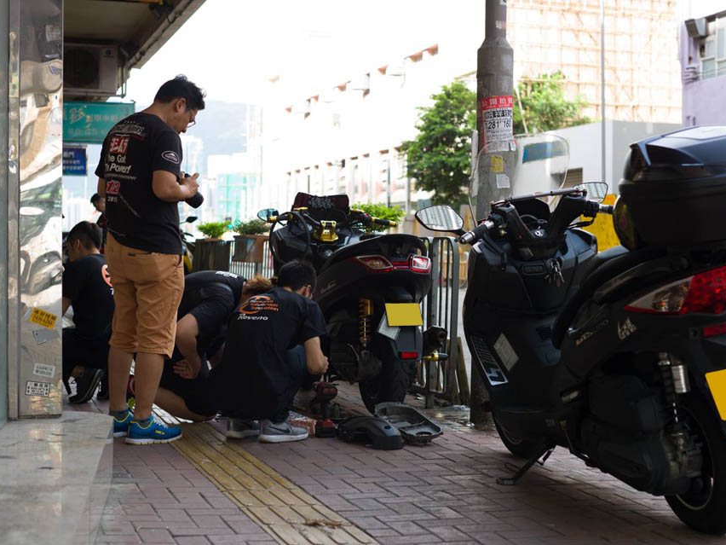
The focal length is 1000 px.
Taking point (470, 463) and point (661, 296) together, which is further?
point (470, 463)

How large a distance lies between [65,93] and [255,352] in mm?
11834

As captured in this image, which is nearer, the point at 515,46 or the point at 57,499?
the point at 57,499

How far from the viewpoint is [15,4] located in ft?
16.0

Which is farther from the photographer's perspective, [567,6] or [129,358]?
[567,6]

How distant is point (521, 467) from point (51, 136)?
288 cm

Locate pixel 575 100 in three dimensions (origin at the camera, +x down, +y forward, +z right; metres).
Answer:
(-10.12, 58.74, 12.50)

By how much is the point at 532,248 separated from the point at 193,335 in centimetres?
222

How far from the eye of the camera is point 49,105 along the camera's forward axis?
5.01m

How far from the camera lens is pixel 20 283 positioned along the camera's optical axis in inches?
194

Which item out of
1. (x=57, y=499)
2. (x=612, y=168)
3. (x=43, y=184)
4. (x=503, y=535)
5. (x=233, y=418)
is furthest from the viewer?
(x=612, y=168)

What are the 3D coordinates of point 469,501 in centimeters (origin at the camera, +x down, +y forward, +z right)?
(107, 468, 50)

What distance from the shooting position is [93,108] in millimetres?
15711

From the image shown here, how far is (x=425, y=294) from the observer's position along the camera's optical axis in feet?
22.0

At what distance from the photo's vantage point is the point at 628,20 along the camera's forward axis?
67.5 metres

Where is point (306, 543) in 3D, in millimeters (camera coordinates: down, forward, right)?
(1067, 3951, -223)

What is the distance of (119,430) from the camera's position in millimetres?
5911

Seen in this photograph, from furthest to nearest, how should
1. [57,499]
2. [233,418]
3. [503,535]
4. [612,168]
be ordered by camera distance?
[612,168], [233,418], [503,535], [57,499]

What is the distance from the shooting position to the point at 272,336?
5.77 m

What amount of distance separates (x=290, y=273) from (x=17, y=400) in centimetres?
176

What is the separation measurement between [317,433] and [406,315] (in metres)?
0.93

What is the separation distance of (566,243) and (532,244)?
270 millimetres

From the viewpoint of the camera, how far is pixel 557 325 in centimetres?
453
